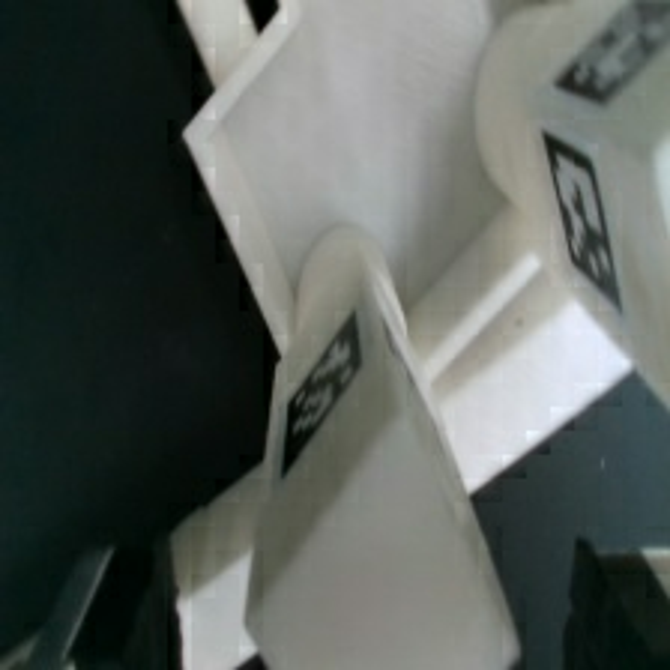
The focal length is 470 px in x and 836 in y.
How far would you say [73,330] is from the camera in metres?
0.155

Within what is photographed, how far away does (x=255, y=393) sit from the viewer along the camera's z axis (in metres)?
0.164

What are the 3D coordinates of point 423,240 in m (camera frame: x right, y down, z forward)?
(0.028, -0.017, 0.156)

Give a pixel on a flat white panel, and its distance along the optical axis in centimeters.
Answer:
(345, 450), 7.5 centimeters

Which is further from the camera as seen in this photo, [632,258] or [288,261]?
[288,261]

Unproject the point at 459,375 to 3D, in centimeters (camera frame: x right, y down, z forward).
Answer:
(3.6, 0.8, 14.3)

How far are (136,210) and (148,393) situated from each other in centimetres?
3.5

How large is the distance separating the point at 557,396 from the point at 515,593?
0.068 meters

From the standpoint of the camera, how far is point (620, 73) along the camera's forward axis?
3.44 inches

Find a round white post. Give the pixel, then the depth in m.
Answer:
(584, 151), 0.090 m

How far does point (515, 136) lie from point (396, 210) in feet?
0.133

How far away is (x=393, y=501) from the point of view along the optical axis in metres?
0.072

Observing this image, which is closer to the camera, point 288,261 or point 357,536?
point 357,536

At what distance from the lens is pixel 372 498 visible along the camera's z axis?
7.2cm

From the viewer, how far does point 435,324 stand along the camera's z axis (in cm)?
15.0

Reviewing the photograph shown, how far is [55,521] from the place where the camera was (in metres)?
0.168

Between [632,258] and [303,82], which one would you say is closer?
[632,258]

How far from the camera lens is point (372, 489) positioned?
0.236 ft
